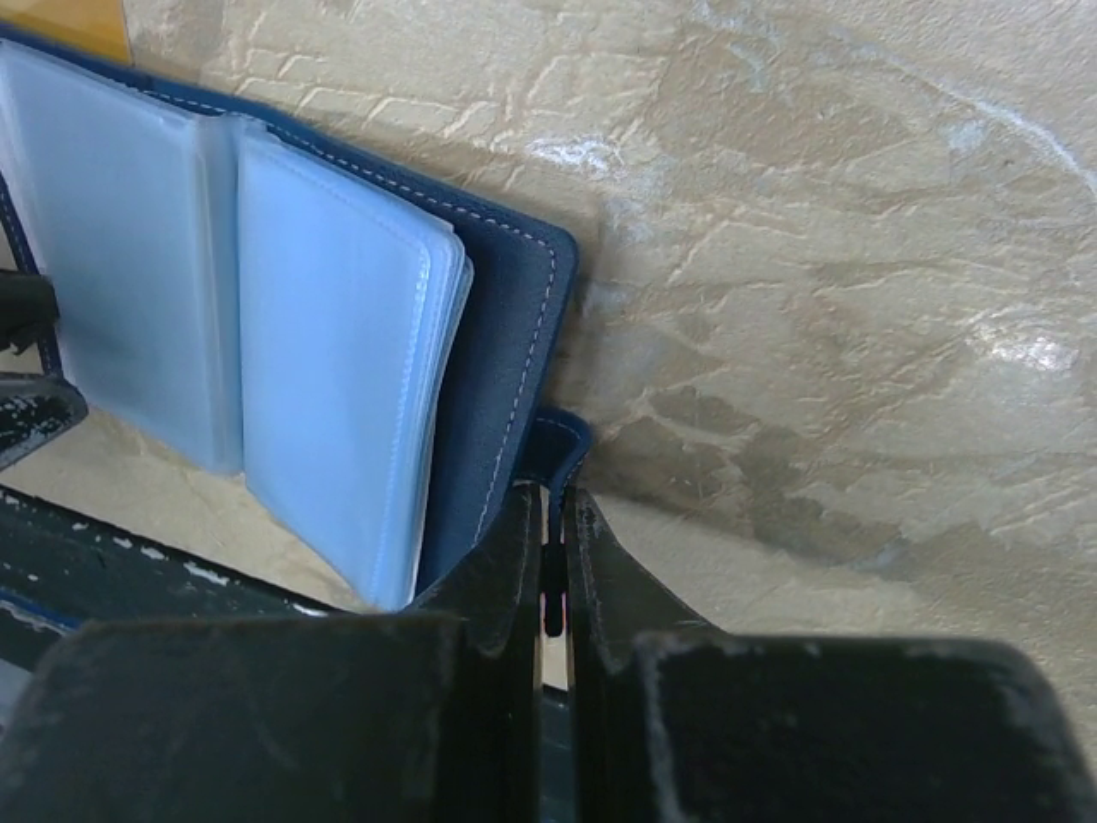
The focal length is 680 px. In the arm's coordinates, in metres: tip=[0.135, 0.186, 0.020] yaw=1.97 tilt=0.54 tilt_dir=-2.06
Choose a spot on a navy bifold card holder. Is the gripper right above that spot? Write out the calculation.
Navy bifold card holder: pixel (329, 324)
Going straight down, the gripper lands at: (573, 477)
Error right in the picture ≈ -0.046 m
Error up in the picture ≈ 0.039 m
Picture right, in the arm's axes = (cos(yaw), sin(yaw)) = (cos(1.97), sin(1.97)) = (-0.389, 0.921)
Picture up, in the arm's axes = (-sin(yaw), cos(yaw)) = (-0.921, -0.389)
Move = error right · picture right + error up · picture up = -0.046 · (-0.389, 0.921) + 0.039 · (-0.921, -0.389) = (-0.018, -0.058) m
Goal = tip + move = (0.135, 0.186) + (-0.018, -0.058) = (0.117, 0.128) m
Distance to move = √((-0.018)² + (-0.058)²) = 0.061 m
Lined up (within 0.02 m)? 0.061 ≥ 0.02, so no
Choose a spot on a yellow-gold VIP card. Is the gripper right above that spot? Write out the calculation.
Yellow-gold VIP card: pixel (105, 35)
Going straight down, the gripper lands at: (573, 477)
Error right in the picture ≈ -0.105 m
Error up in the picture ≈ 0.094 m
Picture right, in the arm's axes = (cos(yaw), sin(yaw)) = (cos(1.97), sin(1.97)) = (-0.389, 0.921)
Picture up, in the arm's axes = (-sin(yaw), cos(yaw)) = (-0.921, -0.389)
Move = error right · picture right + error up · picture up = -0.105 · (-0.389, 0.921) + 0.094 · (-0.921, -0.389) = (-0.046, -0.133) m
Goal = tip + move = (0.135, 0.186) + (-0.046, -0.133) = (0.089, 0.053) m
Distance to move = √((-0.046)² + (-0.133)²) = 0.141 m
Lined up (within 0.02 m)? 0.141 ≥ 0.02, so no
